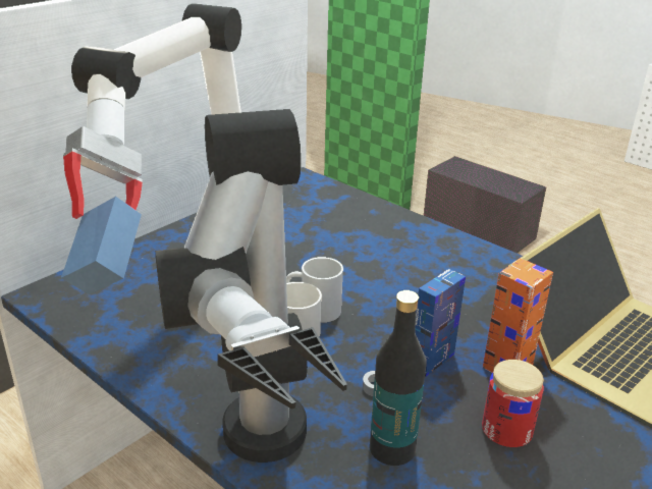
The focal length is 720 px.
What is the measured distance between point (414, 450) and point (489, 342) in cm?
27.8

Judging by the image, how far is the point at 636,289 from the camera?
2.731 metres

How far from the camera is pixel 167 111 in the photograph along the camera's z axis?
168.1 cm

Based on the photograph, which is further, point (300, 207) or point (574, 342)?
point (300, 207)

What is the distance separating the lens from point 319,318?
140.7 cm

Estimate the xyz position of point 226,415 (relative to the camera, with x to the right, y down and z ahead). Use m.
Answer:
(-0.164, 0.282, 1.188)

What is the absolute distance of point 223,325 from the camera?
87.1 cm

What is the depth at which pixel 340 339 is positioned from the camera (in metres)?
1.425

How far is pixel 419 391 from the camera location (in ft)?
3.563

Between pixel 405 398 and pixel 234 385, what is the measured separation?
0.842 ft

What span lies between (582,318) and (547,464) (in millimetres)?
374

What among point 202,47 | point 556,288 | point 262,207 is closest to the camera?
point 262,207

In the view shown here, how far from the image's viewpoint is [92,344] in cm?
139.2

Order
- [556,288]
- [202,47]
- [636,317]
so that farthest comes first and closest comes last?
1. [636,317]
2. [556,288]
3. [202,47]

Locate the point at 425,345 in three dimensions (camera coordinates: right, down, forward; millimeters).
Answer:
(180, 184, 1306)

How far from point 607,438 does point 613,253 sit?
473mm

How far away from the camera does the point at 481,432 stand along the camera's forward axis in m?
1.217

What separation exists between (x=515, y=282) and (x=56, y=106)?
969 mm

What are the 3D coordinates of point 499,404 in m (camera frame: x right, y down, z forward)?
(0.278, 0.257, 1.152)

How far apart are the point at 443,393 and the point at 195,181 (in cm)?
87.2

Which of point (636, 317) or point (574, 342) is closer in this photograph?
point (574, 342)

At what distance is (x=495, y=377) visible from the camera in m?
1.153

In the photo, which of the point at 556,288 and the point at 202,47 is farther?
the point at 556,288
